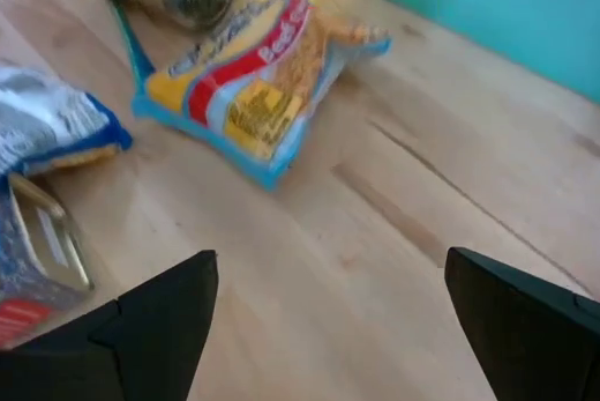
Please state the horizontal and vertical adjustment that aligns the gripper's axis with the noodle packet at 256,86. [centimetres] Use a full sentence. To line the gripper up with the noodle packet at 256,86 in its own frame, it should move 3.7 cm to the left and 4.5 cm up.
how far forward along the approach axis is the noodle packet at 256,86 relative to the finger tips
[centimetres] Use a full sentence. The along-axis distance from the fingertips to the noodle packet at 256,86 works out to 11.2 cm.
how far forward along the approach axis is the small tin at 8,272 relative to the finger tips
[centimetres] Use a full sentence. The along-axis distance from the fingertips to the small tin at 8,272 works out to 4.5 cm.
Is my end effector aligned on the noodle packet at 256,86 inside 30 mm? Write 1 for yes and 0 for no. 0
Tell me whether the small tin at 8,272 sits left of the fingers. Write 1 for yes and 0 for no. 1
